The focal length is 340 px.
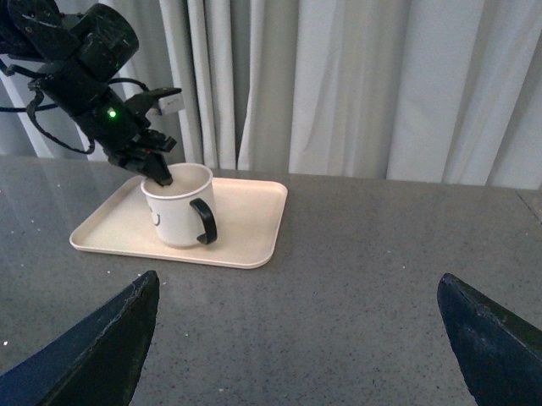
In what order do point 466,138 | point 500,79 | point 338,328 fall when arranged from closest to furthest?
point 338,328 → point 500,79 → point 466,138

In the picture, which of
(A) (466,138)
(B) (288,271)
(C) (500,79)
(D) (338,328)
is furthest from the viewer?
(A) (466,138)

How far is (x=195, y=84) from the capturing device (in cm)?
62.5

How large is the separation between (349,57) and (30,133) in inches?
27.67

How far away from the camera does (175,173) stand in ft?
1.640

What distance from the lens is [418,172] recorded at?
2.065 ft

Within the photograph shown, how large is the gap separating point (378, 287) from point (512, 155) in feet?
1.251

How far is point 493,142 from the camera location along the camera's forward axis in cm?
56.1

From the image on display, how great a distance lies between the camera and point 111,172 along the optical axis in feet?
2.298

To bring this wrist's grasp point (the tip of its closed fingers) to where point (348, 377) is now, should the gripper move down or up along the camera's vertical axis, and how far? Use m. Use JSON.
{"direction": "down", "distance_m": 0.141}

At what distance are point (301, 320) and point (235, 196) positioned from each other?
28.8 centimetres

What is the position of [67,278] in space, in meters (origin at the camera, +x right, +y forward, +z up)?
(-0.268, 0.440, -0.094)

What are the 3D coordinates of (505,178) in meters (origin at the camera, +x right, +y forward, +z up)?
(0.427, 0.610, 0.051)

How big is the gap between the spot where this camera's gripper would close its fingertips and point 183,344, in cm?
30.1

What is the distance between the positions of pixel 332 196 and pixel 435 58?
0.269 metres

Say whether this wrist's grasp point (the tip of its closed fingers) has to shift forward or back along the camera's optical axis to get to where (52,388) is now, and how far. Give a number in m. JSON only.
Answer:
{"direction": "back", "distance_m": 0.042}

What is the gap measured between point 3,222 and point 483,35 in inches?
31.53

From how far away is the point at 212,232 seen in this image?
1.464ft

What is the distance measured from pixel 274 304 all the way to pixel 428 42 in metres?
0.441

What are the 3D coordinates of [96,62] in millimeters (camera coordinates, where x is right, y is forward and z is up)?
(-178, 339, 147)

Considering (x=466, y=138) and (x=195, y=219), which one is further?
(x=466, y=138)

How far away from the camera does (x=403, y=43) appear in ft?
1.751

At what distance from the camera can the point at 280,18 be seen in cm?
54.5

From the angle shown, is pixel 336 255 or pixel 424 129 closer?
pixel 336 255

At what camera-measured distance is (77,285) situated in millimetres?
429

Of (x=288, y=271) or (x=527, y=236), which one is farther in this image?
(x=527, y=236)

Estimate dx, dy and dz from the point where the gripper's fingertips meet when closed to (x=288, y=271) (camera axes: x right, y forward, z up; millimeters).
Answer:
(15, 344, -63)
